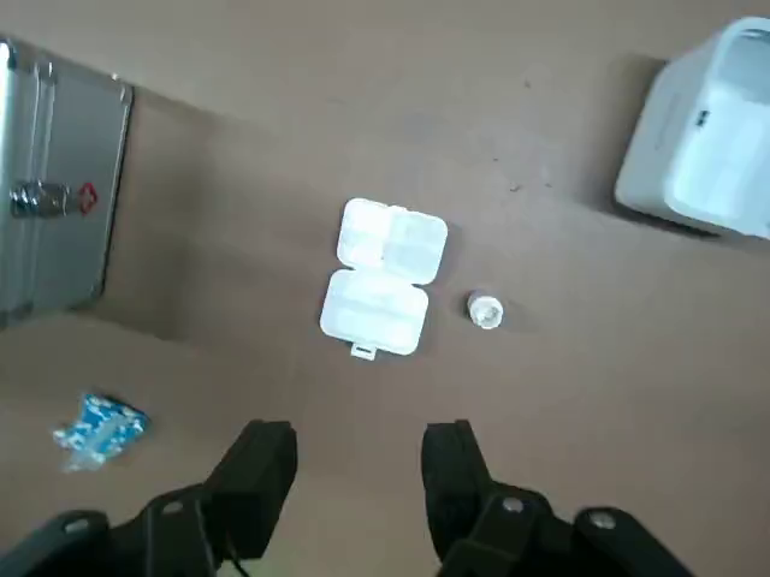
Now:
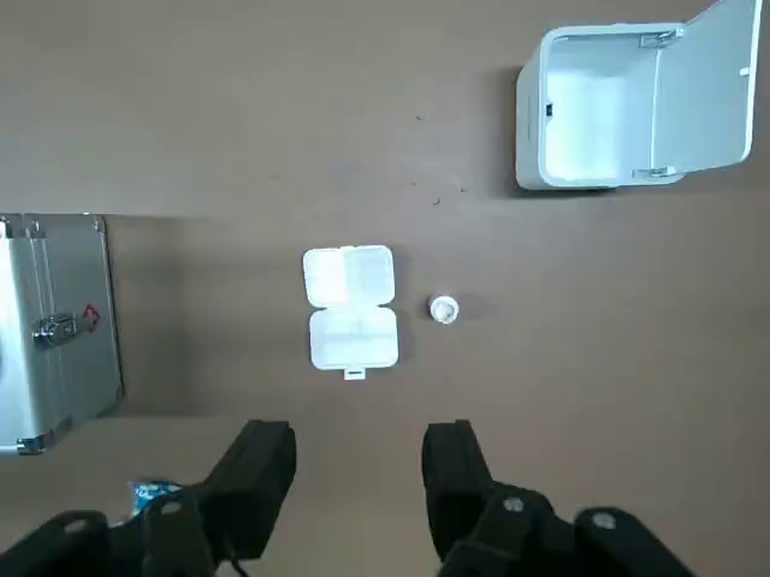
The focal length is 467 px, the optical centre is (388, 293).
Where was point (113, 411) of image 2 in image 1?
[85, 310]
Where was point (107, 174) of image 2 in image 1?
[152, 40]
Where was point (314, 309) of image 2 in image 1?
[340, 266]
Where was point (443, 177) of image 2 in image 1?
[532, 163]
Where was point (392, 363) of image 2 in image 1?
[408, 352]
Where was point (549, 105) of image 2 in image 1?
[704, 111]
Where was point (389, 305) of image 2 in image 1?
[425, 288]
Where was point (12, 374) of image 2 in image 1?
out of view
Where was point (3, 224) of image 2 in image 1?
[7, 50]
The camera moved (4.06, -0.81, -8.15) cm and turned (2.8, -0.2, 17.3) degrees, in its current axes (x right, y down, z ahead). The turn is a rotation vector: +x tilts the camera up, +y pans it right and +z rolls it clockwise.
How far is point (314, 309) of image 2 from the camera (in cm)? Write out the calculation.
In image 1: (340, 266)
Lens distortion: small
Without the rotation = (340, 266) rotated by (-2.8, 0.2, -17.3) degrees = (339, 304)
Shift in x = 339 - 314 = 25 px
Pixels from centre = 339 - 388 = -49 px
Depth = (focal length × move right - pixels from centre × move ahead) / shift = (467 × 4.06 - (-49) × (-8.15)) / 25 = (1896.02 - 399.35) / 25 = 1496.67 / 25 = 59.9 cm
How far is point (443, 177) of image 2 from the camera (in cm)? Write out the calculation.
In image 1: (532, 163)
Lens distortion: small
Without the rotation = (532, 163) rotated by (-2.8, 0.2, -17.3) degrees = (490, 150)
Shift in x = 490 - 443 = 47 px
Pixels from centre = 490 - 388 = 102 px
Depth = (focal length × move right - pixels from centre × move ahead) / shift = (467 × 4.06 - 102 × (-8.15)) / 47 = (1896.02 - (-831.3)) / 47 = 2727.32 / 47 = 58.0 cm
